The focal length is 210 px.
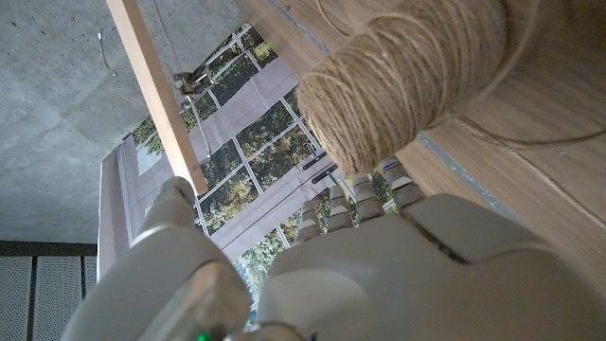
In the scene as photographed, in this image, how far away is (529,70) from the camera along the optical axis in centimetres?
11.4

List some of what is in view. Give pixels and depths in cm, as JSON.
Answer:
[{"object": "twine spool", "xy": [402, 80], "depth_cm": 10.2}]

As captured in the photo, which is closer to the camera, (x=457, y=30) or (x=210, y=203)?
(x=457, y=30)

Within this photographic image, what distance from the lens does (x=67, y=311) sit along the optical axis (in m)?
1.094

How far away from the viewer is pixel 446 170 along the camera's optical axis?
0.809 feet

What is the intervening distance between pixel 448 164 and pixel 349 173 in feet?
0.588

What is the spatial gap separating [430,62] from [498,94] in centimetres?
7.3

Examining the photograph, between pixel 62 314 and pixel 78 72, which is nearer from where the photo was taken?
pixel 78 72

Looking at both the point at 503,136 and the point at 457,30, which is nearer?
the point at 457,30

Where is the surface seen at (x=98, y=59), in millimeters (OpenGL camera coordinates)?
(-732, 394, -773)

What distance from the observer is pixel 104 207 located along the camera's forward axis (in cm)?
82.6

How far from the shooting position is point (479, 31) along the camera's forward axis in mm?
104

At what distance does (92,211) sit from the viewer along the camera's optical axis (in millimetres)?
1207

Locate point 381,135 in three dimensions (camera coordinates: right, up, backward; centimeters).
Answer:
(4.3, 1.9, -11.0)

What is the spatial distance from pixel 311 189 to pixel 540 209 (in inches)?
16.44

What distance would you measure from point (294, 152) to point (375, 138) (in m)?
0.504

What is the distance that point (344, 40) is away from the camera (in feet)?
0.884

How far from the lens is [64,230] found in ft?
3.927
